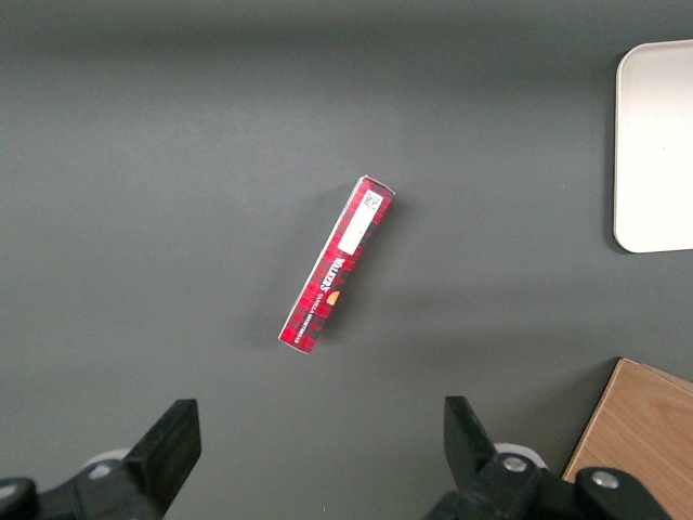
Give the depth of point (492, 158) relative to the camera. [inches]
21.2 in
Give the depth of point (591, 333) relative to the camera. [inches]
22.7 in
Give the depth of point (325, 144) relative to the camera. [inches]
21.1 in
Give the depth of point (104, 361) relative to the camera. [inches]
22.6 in
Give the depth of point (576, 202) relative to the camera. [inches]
21.6 in
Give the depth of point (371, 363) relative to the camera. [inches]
22.9 in
